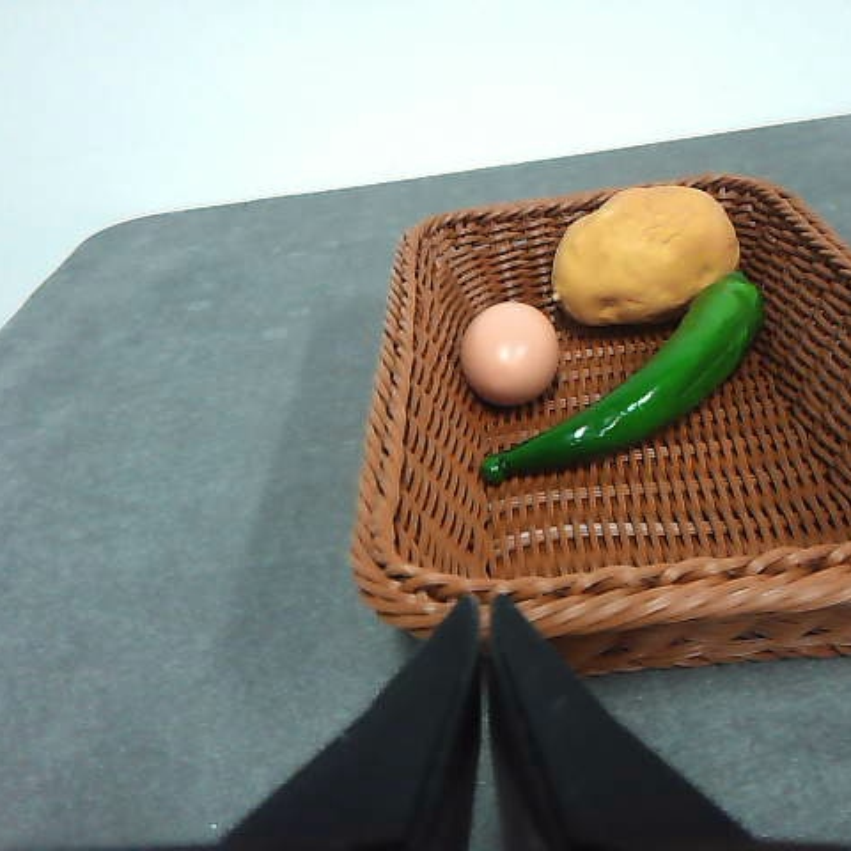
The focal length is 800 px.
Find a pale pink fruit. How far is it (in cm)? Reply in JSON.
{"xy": [507, 351], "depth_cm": 33.7}
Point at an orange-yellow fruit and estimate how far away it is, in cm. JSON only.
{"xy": [648, 254], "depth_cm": 36.5}
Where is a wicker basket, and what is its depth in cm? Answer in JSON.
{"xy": [438, 587], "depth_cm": 20.3}
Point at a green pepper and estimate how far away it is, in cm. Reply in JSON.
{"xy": [640, 396], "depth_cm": 31.6}
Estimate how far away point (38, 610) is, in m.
0.303
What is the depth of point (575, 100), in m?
0.677
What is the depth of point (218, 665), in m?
0.271
